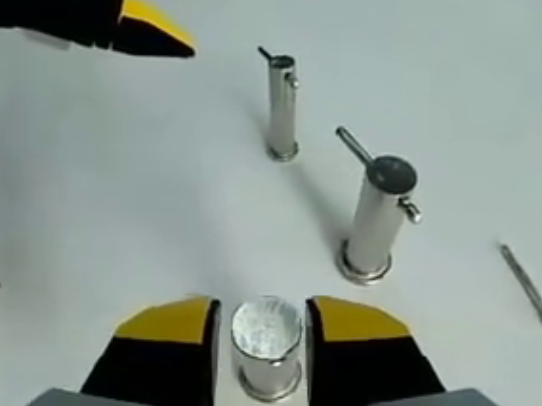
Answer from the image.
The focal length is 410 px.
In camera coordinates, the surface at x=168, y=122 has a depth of 10 inches.
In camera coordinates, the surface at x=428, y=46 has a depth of 12 inches.
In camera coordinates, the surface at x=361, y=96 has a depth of 11 inches.
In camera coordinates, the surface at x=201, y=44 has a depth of 13 inches.
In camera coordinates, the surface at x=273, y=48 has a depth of 12 inches.
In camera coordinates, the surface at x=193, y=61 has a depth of 12 inches.
